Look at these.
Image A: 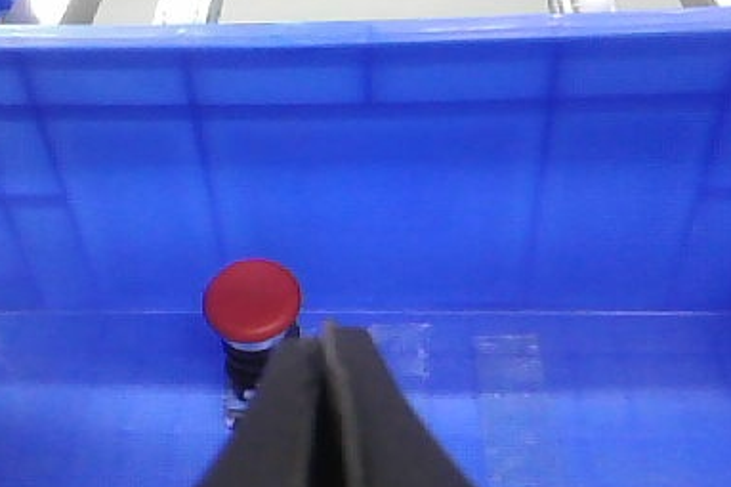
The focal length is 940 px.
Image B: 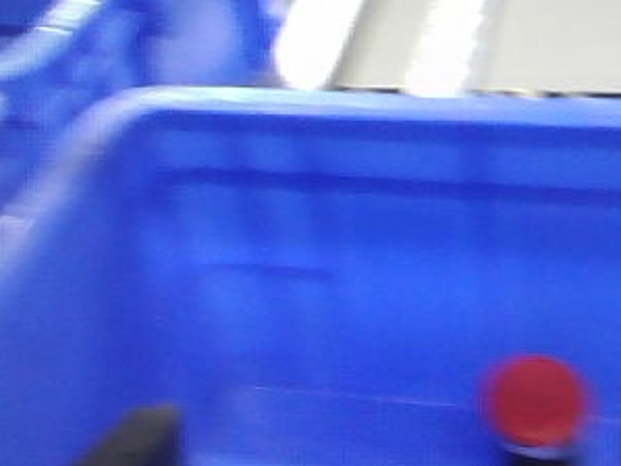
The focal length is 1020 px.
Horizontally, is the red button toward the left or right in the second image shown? right
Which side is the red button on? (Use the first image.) left
